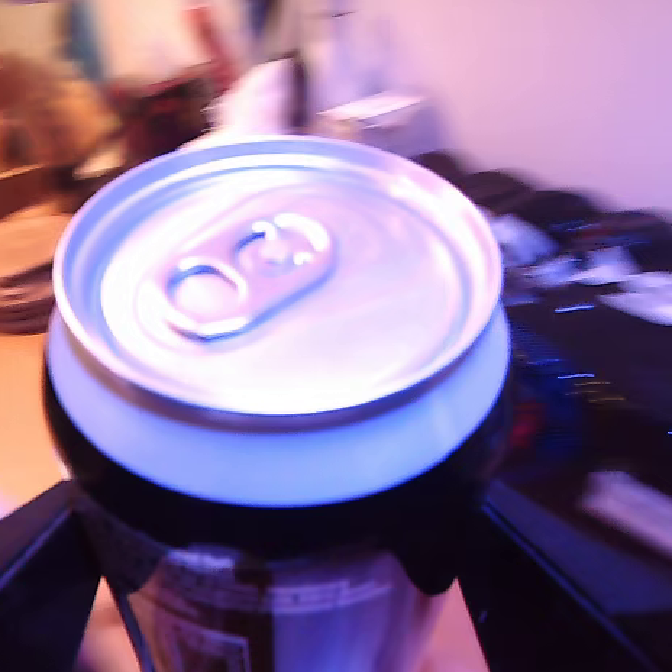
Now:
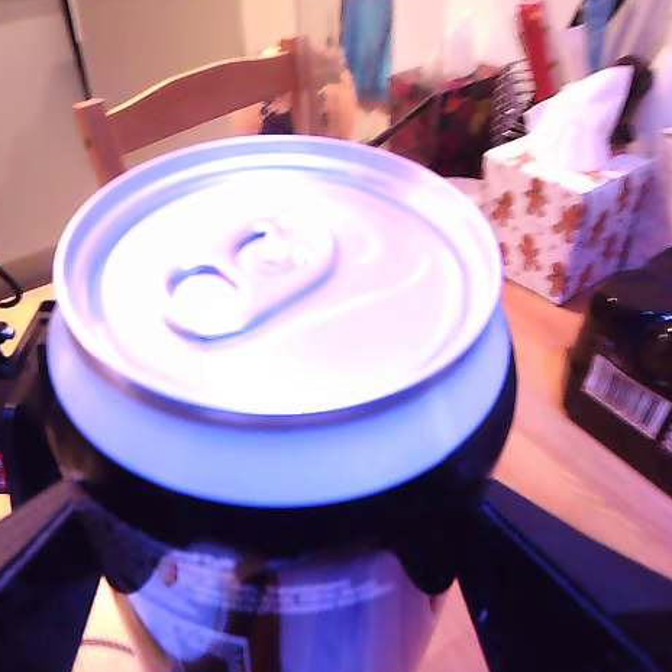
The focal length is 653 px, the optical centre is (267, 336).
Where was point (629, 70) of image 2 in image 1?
[290, 62]
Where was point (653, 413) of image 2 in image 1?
hidden
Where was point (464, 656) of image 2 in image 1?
hidden
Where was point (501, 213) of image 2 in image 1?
hidden
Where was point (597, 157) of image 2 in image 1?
hidden
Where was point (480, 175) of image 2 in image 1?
hidden
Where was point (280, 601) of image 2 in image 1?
moved
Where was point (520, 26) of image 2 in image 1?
[199, 32]
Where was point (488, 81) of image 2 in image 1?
[193, 83]
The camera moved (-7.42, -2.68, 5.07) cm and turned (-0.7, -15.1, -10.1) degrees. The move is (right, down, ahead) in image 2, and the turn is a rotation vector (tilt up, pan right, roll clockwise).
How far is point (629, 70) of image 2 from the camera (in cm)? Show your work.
Same point in image 1: (290, 62)
Lens distortion: small
Without the rotation = (290, 62) rotated by (0.7, 15.1, 10.1) degrees = (521, 61)
Disparity in x = 521 - 629 = -108 px
Pixels from centre = 521 - 267 = 254 px
Depth = (focal length × move right - pixels from centre × move ahead) / disparity = (653 × (-7.42) - 254 × 5.07) / (-108) = (-4845.26 - 1287.78) / (-108) = -6133.04 / (-108) = 56.8 cm
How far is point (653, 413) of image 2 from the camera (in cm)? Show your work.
Same point in image 1: hidden, so can't triangulate
Depth ≈ 45.0 cm
